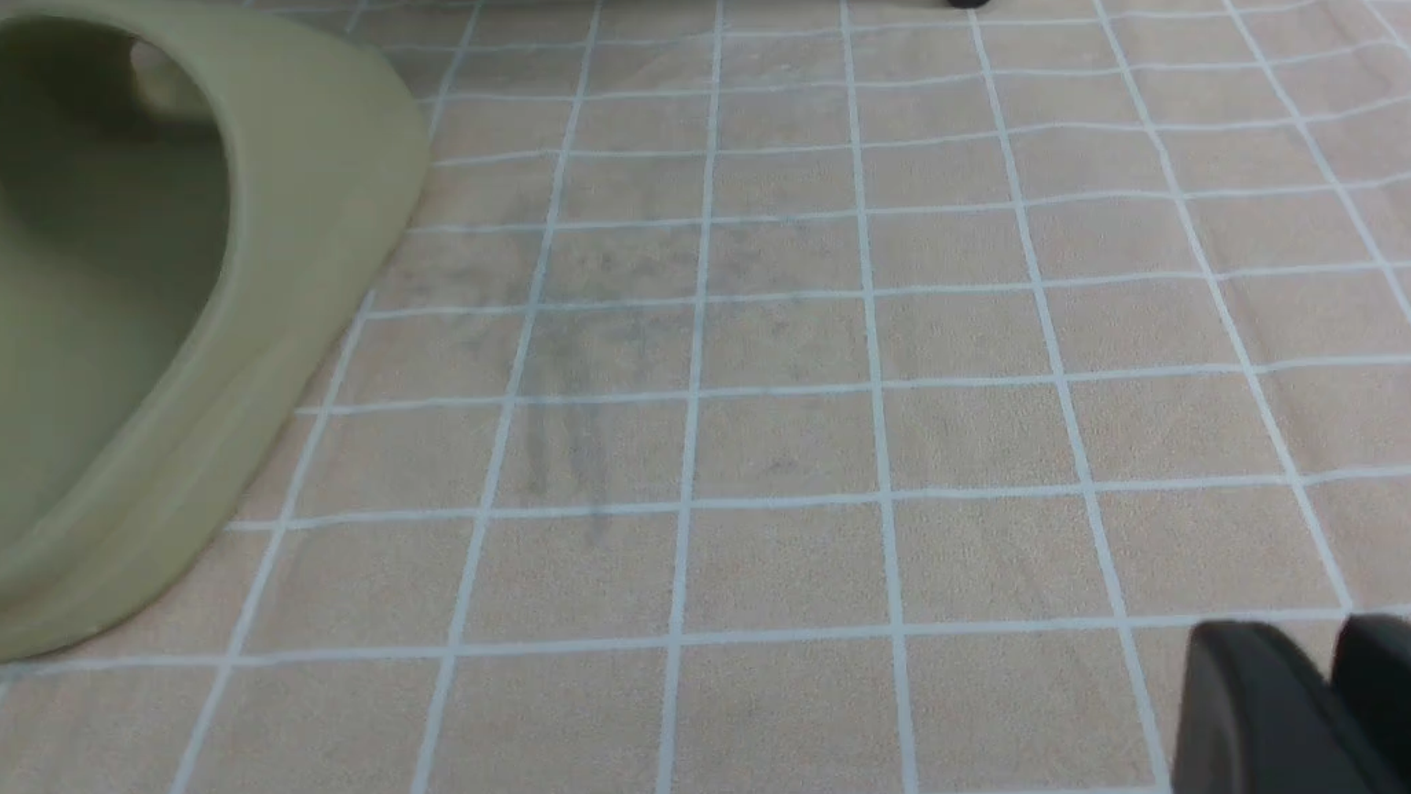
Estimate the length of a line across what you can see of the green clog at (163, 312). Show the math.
True span ≈ 14.2 cm
Opposite edges: (163, 0), (163, 592)
Span in the image = 592 - 0 = 592 px
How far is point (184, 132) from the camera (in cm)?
36.9
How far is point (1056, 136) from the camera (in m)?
0.410
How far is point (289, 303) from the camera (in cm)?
30.7
